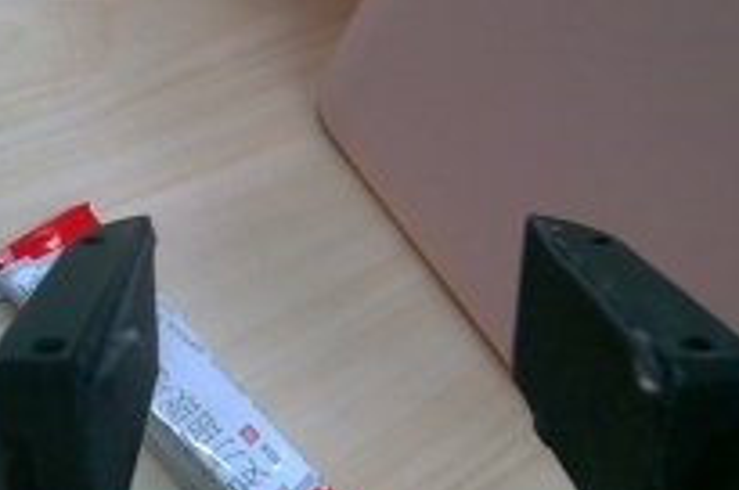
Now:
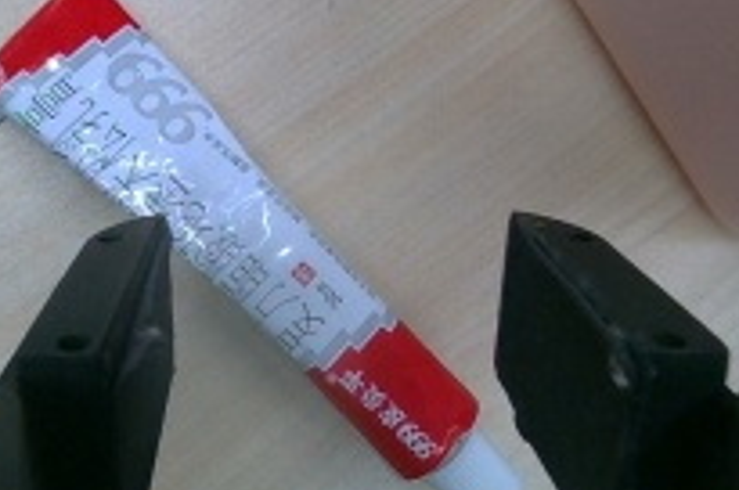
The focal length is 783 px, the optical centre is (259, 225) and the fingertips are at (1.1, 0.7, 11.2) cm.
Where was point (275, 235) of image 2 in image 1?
[225, 402]
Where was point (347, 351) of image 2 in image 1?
out of view
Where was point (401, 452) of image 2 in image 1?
out of view
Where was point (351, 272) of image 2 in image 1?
[288, 440]
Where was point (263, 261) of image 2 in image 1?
[216, 419]
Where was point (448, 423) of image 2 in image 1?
out of view
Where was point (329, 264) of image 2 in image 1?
[270, 431]
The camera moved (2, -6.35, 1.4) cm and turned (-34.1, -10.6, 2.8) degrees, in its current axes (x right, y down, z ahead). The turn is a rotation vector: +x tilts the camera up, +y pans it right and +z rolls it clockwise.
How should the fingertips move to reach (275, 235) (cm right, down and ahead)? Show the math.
Match in image 1: (225, 402)
Lens distortion: small
Corrected for the turn = (225, 402) rotated by (34.1, 10.6, -2.8) degrees = (374, -86)
Parallax in y = -86 - 235 = -321 px
Pixels from centre = -86 - 225 = -311 px
Depth = (focal length * move down - pixels from centre * move ahead) / parallax = (783 * (-6.35) - (-311) * 1.4) / (-321) = (-4972.05 - (-435.4)) / (-321) = -4536.65 / (-321) = 14.1 cm
Right of the camera = (x - centre x) * depth / focal length = (275 - 259) * 14.1 / 783 = 0.3 cm
Down from the camera = (y - centre y) * depth / focal length = (235 - 225) * 14.1 / 783 = 0.2 cm
Offset = (right, down, depth) - fingertips = (0.3, 0.2, 14.1) - (1.1, 0.7, 11.2) = (-0.8, -0.5, 2.9) cm
Would the fingertips close on that exact spot? no
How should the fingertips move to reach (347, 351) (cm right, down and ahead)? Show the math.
Match in image 1: out of view, so can't triangulate
Depth by eye: about 14.1 cm
Right of the camera = (x - centre x) * depth / focal length = (347 - 259) * 14.1 / 783 = 1.6 cm
Down from the camera = (y - centre y) * depth / focal length = (351 - 225) * 14.1 / 783 = 2.3 cm
Offset = (right, down, depth) - fingertips = (1.6, 2.3, 14.1) - (1.1, 0.7, 11.2) = (0.5, 1.6, 2.9) cm
Would the fingertips close on that exact spot? no
